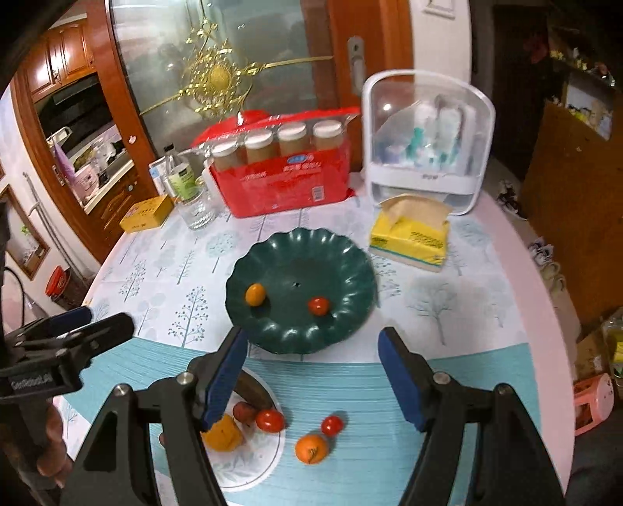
What's the camera depth reading for the spot at column 116, row 338? Tell me briefly.
The spot at column 116, row 338 sits about 11 centimetres away.
What's the distance from my viewpoint to the spot at column 327, row 313? Tell me briefly.
Depth: 35 centimetres.
quick q: the spot at column 449, row 289 under 50 centimetres from the cam? Yes or no?
Yes
I'm wondering how far the spot at column 116, row 338 is from the spot at column 327, row 313. Tell me briefly.
approx 29 centimetres
Determine the distance from the spot at column 317, row 418 to the spot at column 259, row 296. Tell me briefly.
They're about 20 centimetres apart.
i need the depth for the spot at column 394, row 294
Tell me briefly.
Around 37 centimetres.
How far into the scene is the spot at column 346, row 379, counting from the camera? Tell me briefly.
The spot at column 346, row 379 sits about 29 centimetres away.
How far does the camera sit from the spot at column 317, row 418? Tell me briefly.
Looks like 26 centimetres.
